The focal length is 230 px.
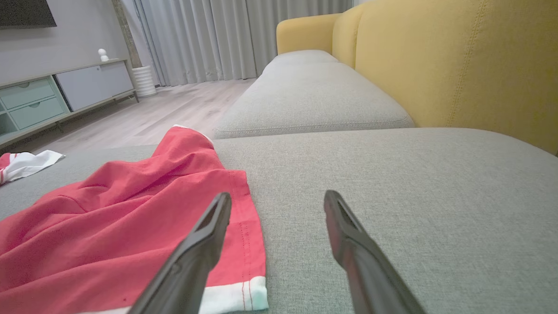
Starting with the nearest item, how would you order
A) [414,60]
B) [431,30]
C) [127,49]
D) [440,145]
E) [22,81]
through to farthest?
[440,145]
[431,30]
[414,60]
[22,81]
[127,49]

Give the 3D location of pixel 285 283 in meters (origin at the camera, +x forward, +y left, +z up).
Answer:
(0.172, -0.005, -0.099)

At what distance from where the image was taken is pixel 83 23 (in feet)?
8.23

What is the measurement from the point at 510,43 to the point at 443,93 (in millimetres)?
142

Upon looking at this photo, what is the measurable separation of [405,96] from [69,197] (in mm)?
813

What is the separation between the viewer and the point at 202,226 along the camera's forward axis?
0.09 meters

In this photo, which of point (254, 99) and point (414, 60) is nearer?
point (414, 60)

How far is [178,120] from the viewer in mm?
1999

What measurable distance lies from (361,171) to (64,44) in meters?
3.21

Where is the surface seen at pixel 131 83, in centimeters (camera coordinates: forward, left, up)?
(278.5, 174.9, 86.4)

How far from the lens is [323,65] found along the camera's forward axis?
1417 mm

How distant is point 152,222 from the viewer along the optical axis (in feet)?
0.68

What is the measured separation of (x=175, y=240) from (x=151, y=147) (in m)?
0.32

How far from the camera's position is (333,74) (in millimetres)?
1065

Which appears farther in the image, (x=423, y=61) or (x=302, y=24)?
(x=302, y=24)

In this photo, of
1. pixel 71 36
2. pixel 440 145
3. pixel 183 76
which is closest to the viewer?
pixel 440 145

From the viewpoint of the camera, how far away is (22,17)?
185.5 cm

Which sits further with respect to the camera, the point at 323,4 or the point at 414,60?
the point at 323,4

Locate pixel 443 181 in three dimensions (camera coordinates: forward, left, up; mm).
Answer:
(268, -190, -29)

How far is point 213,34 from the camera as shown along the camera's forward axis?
11.552 ft

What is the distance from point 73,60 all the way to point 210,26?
1807 millimetres

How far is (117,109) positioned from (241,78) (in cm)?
178.6

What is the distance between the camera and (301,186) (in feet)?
0.90
